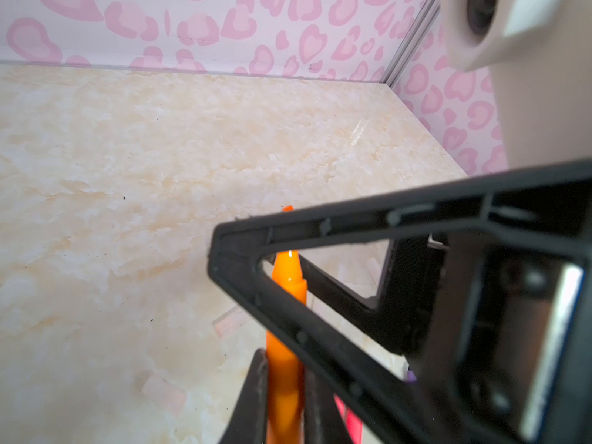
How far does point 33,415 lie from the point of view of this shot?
17.8 centimetres
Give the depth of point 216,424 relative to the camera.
21.4 centimetres
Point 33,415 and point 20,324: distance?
7.0 centimetres
